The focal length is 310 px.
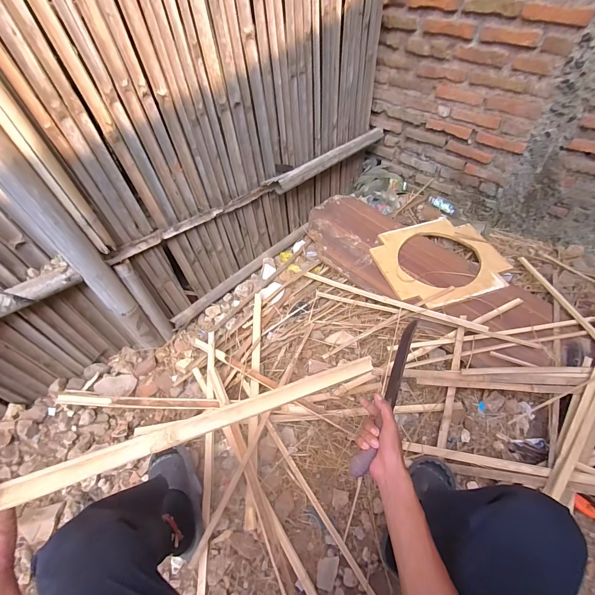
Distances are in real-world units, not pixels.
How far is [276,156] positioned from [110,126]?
22.95 inches

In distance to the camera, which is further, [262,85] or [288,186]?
[288,186]

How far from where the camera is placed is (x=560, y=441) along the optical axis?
812 millimetres

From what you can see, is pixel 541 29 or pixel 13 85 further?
pixel 541 29

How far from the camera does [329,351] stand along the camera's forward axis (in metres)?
1.097

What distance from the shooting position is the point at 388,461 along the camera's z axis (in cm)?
49.7

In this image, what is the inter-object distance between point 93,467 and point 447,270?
1.260 m

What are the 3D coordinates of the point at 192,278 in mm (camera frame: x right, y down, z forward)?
(-396, -63, 1200)

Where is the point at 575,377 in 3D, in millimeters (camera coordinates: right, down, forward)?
(838, 244, 895)

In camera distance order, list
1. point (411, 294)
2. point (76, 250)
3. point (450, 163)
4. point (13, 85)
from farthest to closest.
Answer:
point (450, 163) > point (411, 294) > point (76, 250) > point (13, 85)

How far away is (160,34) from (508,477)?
4.754ft

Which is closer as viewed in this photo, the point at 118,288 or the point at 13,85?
the point at 13,85

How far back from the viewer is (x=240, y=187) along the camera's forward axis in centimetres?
118.3

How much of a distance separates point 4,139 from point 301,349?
0.895 m

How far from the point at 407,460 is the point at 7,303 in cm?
114.8

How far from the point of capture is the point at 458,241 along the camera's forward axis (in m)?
1.355

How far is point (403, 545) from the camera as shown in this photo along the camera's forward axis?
414mm

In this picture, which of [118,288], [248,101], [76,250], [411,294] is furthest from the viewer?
[411,294]

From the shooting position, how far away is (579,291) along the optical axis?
117.5cm

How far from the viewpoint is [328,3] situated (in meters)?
1.095

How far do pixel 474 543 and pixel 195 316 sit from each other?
1055 millimetres

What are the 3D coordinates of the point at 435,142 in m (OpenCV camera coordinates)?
(0.654, -0.719, 1.503)

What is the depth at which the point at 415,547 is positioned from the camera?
40.4 cm
